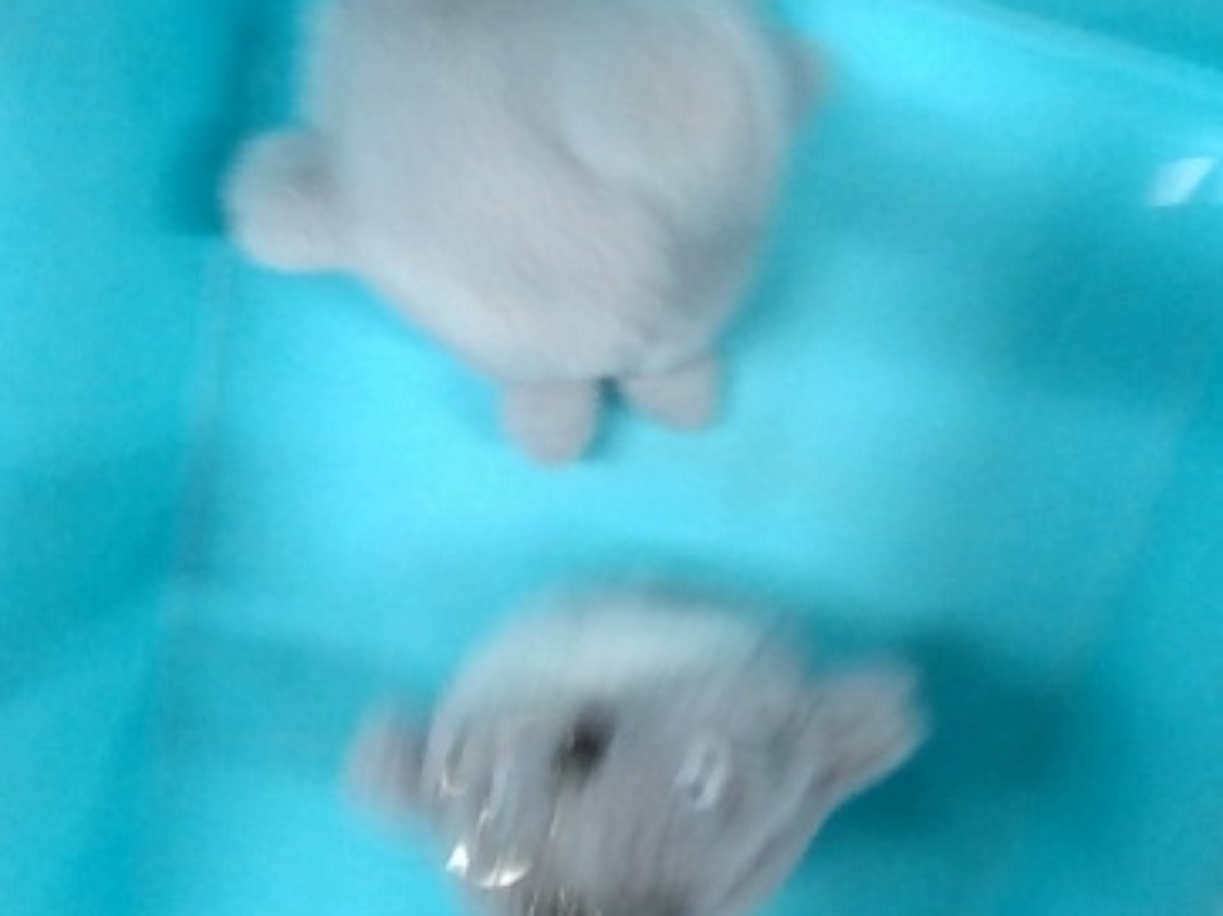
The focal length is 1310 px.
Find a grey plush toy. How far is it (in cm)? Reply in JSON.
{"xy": [630, 765], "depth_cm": 27.9}
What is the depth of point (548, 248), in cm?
23.1
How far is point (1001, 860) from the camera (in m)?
0.34
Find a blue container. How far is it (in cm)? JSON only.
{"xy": [1201, 211], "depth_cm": 28.7}
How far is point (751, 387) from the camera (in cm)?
30.4
